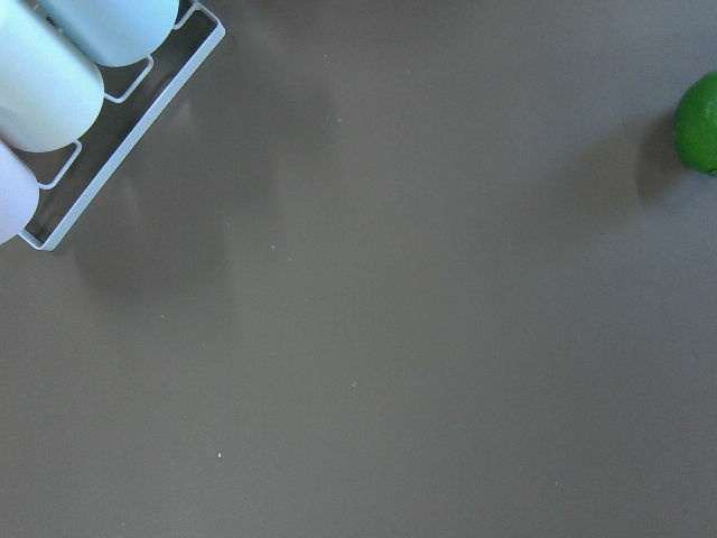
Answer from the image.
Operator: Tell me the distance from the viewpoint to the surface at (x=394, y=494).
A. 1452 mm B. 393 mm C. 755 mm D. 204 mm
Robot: B.
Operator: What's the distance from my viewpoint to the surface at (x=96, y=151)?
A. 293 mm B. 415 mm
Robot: B.
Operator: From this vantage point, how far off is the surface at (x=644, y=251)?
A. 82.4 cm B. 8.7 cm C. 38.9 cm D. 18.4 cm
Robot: C.
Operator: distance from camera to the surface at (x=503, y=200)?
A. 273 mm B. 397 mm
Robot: B.
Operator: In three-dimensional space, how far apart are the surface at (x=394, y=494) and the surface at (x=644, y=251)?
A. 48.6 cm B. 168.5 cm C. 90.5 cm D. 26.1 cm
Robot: D.
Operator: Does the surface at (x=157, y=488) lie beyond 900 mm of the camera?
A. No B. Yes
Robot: A.
